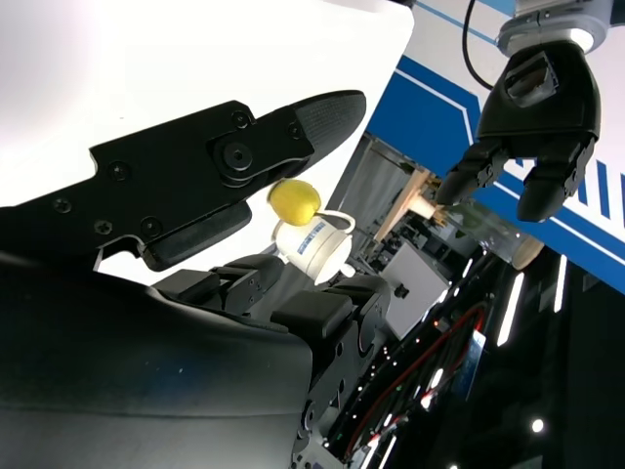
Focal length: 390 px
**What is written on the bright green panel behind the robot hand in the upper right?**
The panel behind that hand is not green; it is blue and white with stripes.

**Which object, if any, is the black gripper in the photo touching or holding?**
It appears to be touching or holding a rounded yellow object beside a white cup.

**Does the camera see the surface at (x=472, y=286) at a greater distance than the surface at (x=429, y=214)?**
Yes.

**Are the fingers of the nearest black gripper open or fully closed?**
The fingers are open, with a gap between them.

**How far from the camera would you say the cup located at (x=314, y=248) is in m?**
0.56 metres.

